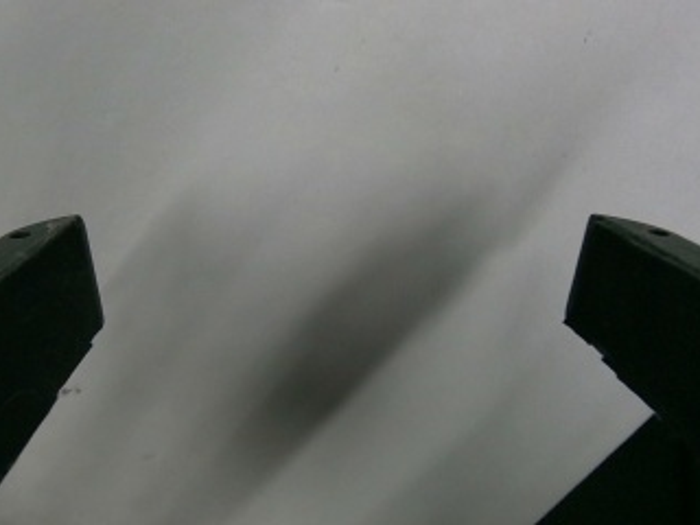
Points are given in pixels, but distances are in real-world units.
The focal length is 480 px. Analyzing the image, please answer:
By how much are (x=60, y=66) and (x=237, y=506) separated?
122 millimetres

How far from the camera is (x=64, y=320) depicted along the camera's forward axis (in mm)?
69

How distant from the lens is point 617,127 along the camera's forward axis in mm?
117

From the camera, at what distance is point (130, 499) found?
0.13 meters

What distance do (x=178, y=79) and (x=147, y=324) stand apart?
0.191ft

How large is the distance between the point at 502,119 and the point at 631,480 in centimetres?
12.0

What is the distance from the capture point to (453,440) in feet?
0.46

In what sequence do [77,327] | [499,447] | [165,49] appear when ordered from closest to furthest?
[77,327]
[165,49]
[499,447]

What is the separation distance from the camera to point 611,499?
154 millimetres

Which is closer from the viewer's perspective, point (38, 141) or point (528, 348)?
point (38, 141)

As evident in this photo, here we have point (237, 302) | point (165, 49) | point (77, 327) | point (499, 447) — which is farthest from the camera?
point (499, 447)

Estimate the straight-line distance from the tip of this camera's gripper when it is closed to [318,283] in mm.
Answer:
14

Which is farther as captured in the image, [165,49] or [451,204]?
[451,204]

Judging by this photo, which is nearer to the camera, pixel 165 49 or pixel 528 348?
pixel 165 49

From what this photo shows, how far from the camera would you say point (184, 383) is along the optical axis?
4.74 inches

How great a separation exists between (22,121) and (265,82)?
0.05 meters

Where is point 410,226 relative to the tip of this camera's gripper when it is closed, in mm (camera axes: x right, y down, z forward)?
(19, -4, 9)

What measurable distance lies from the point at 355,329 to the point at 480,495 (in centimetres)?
7.1

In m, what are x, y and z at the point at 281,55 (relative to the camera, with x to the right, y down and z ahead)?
(-0.015, -0.044, 0.100)

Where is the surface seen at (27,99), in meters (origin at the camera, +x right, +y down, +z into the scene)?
(-0.068, -0.034, 0.094)

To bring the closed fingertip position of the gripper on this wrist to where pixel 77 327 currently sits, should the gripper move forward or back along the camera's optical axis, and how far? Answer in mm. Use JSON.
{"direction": "back", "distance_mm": 35}

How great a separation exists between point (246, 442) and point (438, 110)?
9.9 cm

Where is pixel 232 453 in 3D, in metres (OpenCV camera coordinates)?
(-0.033, 0.053, 0.129)

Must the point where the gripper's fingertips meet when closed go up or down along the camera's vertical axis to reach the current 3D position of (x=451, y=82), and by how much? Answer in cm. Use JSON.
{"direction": "up", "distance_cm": 3.6}

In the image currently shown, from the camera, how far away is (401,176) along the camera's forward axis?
0.11 m

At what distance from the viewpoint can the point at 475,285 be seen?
0.12m

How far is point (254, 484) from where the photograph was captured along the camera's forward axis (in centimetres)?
13.4
